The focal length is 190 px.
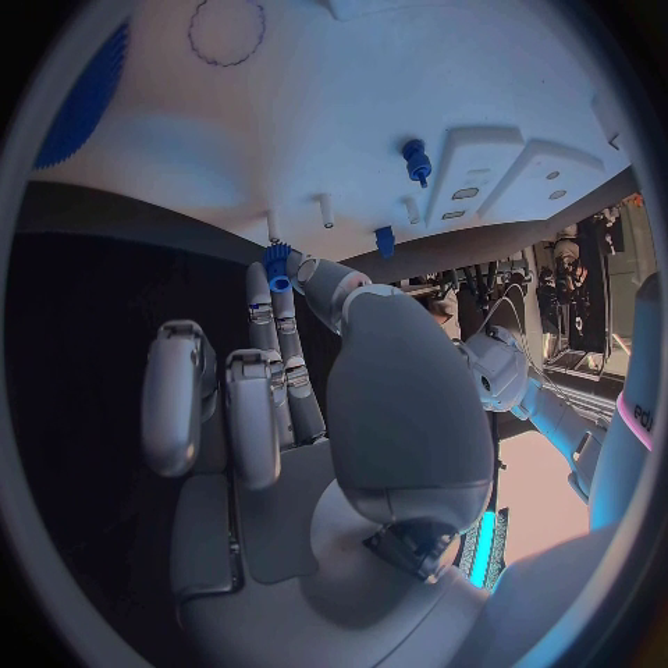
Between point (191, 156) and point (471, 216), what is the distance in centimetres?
24.9

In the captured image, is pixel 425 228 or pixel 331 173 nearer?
pixel 331 173

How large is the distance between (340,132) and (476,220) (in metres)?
0.202

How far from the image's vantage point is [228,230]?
136 millimetres

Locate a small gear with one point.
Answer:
(277, 266)

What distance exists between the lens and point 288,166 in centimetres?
9.1

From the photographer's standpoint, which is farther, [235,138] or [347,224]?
[347,224]

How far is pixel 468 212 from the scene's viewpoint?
14.9cm

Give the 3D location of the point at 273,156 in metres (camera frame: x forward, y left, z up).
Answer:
(0.081, 0.030, 0.076)

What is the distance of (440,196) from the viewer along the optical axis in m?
0.123

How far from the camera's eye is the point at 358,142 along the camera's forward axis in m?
0.082

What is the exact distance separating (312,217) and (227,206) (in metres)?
0.071

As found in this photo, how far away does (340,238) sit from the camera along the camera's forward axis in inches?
7.94

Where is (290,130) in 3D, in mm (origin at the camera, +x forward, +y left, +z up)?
(68, 18, 77)

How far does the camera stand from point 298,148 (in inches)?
3.14

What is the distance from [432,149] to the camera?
0.085m

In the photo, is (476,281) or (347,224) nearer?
(347,224)
